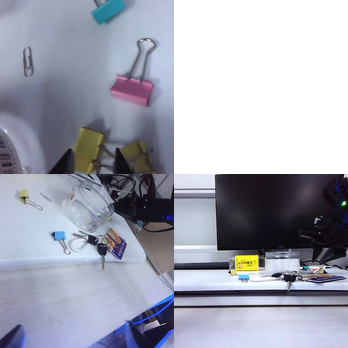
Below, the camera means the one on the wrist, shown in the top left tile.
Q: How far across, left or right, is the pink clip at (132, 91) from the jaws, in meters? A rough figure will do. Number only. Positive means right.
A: 0.02
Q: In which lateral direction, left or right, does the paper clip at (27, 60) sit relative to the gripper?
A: left
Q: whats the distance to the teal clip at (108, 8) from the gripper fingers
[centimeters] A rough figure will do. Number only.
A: 11
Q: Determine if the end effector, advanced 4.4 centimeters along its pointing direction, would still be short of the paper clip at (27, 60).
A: yes
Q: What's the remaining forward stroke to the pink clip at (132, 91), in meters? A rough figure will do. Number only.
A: 0.05
